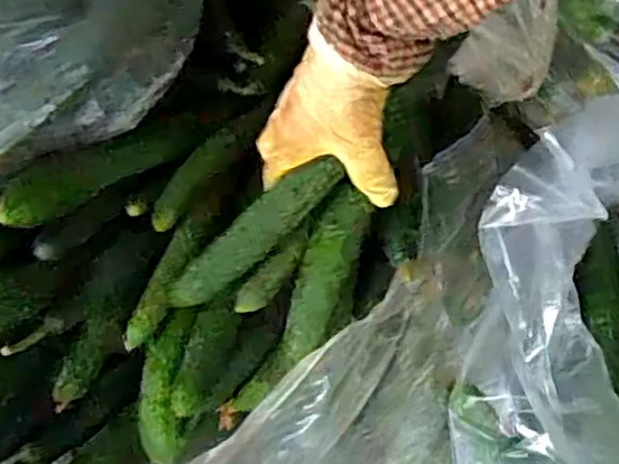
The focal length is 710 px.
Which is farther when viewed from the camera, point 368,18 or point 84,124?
point 84,124

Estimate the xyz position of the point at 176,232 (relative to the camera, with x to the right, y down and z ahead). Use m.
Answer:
(-0.097, 0.001, 0.524)

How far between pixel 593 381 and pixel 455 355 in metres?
0.093

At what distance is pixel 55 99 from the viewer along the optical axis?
0.437 metres

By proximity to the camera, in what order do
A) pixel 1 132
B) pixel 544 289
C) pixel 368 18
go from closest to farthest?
1. pixel 368 18
2. pixel 1 132
3. pixel 544 289

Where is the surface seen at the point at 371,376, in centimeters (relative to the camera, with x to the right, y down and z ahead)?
(4.4, 10.1, 50.0)

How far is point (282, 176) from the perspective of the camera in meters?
0.467

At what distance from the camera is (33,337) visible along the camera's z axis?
462mm

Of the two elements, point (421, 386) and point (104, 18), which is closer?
point (104, 18)

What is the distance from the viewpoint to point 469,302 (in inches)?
20.50

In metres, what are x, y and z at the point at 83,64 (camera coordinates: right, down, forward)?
(-0.138, -0.102, 0.439)

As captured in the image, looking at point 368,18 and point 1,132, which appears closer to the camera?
point 368,18

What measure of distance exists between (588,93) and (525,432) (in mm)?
262

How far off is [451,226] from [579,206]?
0.304ft

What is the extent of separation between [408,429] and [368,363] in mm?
55

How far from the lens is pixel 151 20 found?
0.466 m

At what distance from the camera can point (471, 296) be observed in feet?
1.713

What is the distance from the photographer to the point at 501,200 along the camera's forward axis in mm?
472

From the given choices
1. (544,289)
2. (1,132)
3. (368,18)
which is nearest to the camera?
(368,18)

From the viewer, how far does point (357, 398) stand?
1.633ft

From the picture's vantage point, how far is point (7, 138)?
0.436m

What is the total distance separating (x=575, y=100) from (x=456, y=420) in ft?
0.864

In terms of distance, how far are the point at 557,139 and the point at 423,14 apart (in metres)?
0.163
